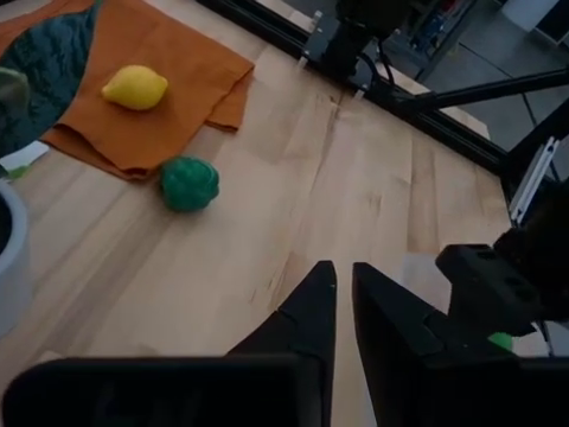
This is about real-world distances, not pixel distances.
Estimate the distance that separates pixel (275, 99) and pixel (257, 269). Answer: 278 millimetres.
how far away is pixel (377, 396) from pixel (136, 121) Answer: 379 millimetres.
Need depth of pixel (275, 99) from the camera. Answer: 535 millimetres.
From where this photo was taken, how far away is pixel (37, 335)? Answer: 257 millimetres.
